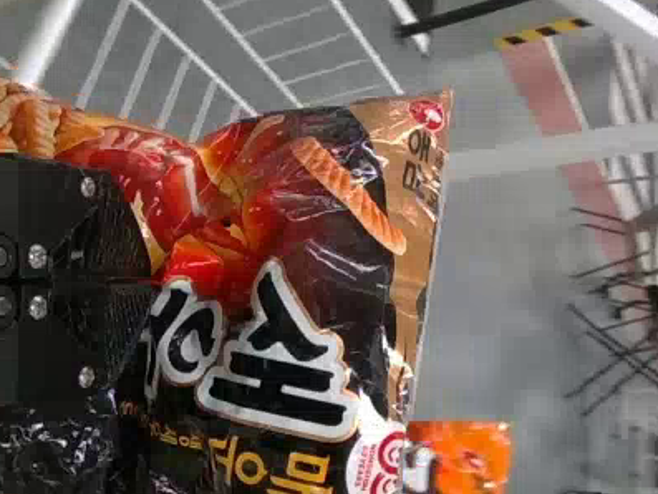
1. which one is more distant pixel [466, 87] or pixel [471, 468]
Pixel [466, 87].
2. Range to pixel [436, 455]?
13.6 inches.
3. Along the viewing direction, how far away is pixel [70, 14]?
13.7 inches.
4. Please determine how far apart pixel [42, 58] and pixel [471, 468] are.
12.2 inches.
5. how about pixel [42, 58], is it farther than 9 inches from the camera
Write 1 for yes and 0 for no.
1
